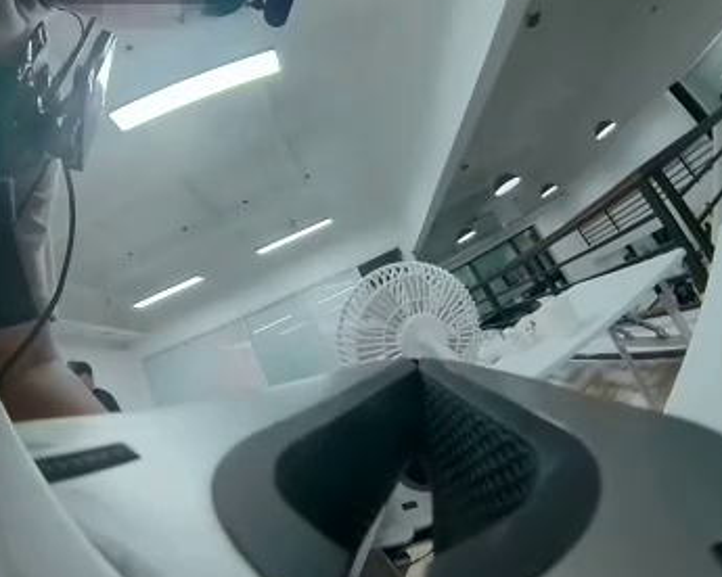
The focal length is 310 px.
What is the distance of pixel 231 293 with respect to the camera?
18.479ft

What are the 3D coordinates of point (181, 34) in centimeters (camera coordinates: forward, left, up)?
(187.4, 157.6, 189.6)

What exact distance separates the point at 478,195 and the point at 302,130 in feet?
15.623

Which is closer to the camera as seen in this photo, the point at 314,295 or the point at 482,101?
the point at 482,101

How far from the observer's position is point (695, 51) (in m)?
2.832

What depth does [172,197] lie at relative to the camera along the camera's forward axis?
384.4cm

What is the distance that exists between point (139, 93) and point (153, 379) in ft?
16.174

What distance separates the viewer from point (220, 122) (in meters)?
2.979

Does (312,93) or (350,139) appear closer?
(312,93)

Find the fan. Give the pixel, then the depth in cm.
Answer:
(409,312), 30.1 cm

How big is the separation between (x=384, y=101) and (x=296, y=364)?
4305 millimetres

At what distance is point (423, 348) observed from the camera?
11.33 inches

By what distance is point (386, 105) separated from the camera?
3.366 meters

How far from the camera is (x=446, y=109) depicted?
2.278 metres

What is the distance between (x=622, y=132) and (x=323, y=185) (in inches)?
260.16

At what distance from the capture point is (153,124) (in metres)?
2.640

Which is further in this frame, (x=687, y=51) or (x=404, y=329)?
(x=687, y=51)

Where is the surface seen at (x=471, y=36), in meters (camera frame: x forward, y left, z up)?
(1.473, -0.673, 1.575)
